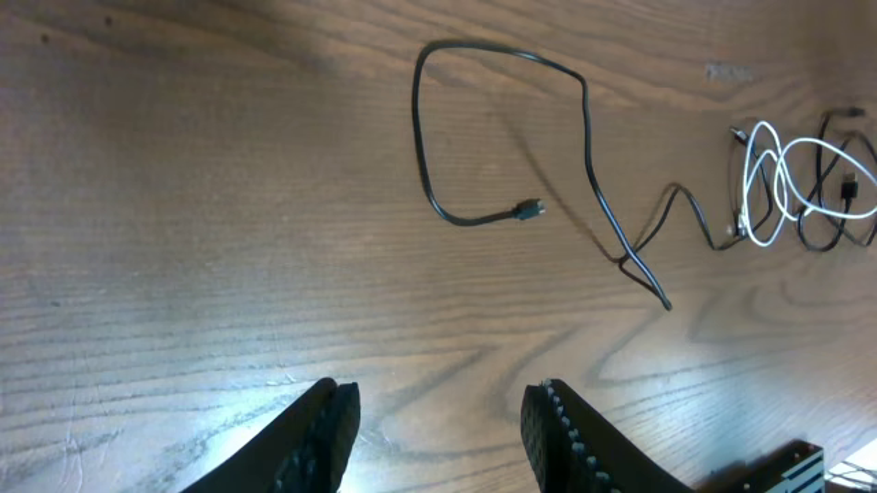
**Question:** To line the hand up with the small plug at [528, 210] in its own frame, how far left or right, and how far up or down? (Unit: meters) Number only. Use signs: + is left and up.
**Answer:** (-0.063, -0.047)

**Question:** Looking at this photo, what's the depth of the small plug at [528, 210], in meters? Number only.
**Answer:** 0.326

